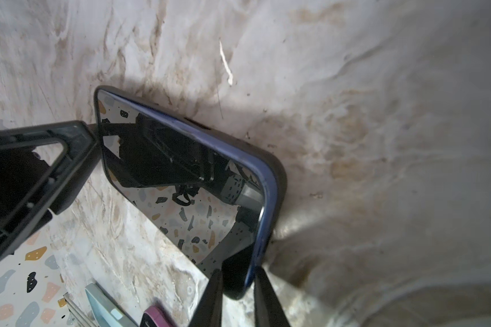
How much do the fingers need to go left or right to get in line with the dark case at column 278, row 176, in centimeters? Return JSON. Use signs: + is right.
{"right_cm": 1.7}
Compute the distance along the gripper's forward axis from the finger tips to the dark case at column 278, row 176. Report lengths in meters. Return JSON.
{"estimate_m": 0.007}
